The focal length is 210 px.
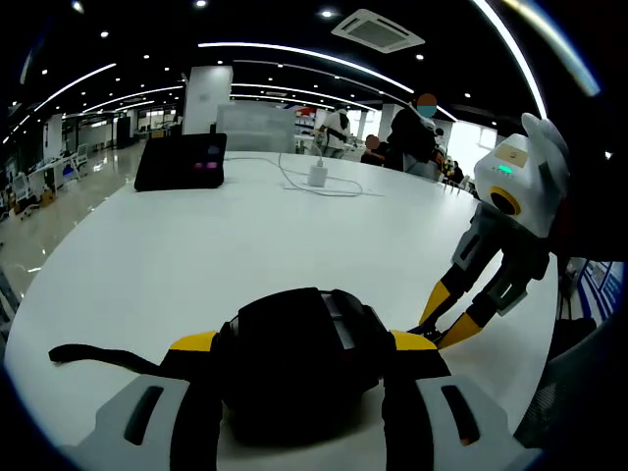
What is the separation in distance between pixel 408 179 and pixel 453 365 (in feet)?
3.741

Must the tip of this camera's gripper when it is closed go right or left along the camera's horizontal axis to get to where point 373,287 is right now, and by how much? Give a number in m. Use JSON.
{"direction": "right", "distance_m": 0.071}

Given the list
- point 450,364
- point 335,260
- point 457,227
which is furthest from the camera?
point 457,227

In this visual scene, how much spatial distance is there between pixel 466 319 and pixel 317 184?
18.02 inches

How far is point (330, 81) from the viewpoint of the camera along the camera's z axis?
4546 millimetres

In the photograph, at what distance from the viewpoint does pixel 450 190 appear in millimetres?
1199

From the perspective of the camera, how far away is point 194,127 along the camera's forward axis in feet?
11.526

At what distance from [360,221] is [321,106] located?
5.956m

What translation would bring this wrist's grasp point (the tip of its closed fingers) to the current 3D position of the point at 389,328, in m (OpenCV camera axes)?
(0.074, 0.028, 0.060)

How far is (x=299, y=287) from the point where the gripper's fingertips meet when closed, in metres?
0.096

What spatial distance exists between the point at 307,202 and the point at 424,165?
127.9 cm

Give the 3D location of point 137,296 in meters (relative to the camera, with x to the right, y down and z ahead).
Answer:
(-0.168, 0.058, 0.147)

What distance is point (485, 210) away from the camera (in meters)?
0.136

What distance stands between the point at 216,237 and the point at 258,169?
1.428ft

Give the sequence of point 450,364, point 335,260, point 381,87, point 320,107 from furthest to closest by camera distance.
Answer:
point 320,107 > point 381,87 > point 335,260 > point 450,364

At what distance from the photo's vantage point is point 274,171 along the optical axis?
2.091 feet

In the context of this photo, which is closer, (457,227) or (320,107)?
(457,227)

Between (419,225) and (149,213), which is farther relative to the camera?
(419,225)

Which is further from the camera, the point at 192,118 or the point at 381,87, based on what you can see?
the point at 381,87

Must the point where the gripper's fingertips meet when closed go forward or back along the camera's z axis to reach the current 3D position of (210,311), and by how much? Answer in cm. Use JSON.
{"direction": "forward", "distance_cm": 4.6}

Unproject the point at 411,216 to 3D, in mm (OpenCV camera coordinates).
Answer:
(262, -56, 478)

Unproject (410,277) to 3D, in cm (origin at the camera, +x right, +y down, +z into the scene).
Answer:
(13.8, 5.3, 25.3)

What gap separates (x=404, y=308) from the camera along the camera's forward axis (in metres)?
0.200

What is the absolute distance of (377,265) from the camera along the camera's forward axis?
10.43 inches

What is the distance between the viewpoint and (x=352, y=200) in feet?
1.606

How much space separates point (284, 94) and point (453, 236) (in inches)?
246.74

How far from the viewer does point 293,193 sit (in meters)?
0.465
